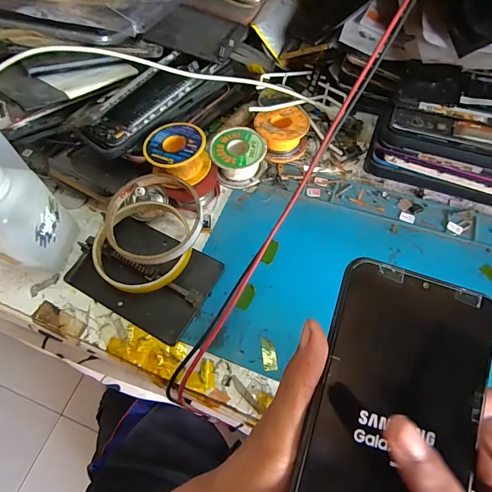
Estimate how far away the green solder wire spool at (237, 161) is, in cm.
35.0
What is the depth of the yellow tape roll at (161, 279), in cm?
30.9
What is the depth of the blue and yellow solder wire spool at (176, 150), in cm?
32.2
